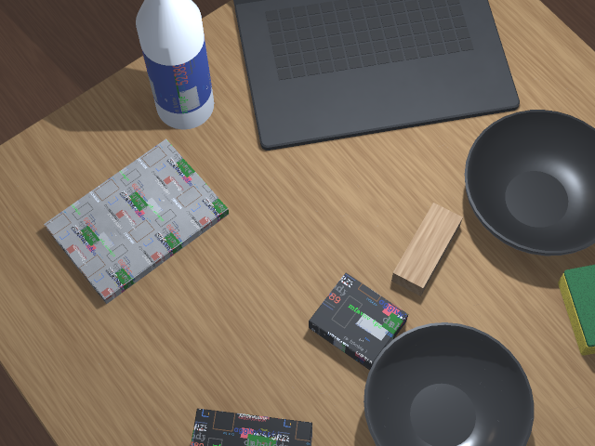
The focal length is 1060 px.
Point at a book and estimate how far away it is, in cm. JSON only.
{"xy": [136, 220], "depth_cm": 130.1}
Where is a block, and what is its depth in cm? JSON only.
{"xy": [427, 249], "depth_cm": 127.0}
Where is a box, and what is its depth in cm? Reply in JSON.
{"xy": [357, 321], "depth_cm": 123.2}
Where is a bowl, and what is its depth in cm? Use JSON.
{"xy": [535, 181], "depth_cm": 133.4}
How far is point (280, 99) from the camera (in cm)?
137.7
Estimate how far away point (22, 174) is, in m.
1.348
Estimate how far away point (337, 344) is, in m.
1.234
